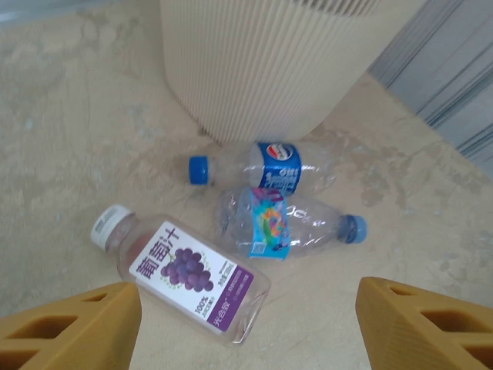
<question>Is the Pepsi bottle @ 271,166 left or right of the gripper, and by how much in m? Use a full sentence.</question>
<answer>The lateral offset of the Pepsi bottle @ 271,166 from the gripper fingertips is 0.026 m right.</answer>
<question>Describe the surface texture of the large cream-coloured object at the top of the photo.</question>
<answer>Ribbed with vertical ridges</answer>
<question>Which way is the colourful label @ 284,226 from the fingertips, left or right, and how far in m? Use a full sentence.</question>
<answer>The lateral shift required before the jaws line up with the colourful label @ 284,226 is 0.037 m right.</answer>
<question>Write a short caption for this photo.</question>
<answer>Plastic bottles lying on the floor</answer>
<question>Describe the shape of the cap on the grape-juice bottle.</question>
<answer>Short, round cylinder</answer>
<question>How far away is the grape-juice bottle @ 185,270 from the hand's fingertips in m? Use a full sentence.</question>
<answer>Measured at the fingertips, my distance to the grape-juice bottle @ 185,270 is 0.170 m.</answer>
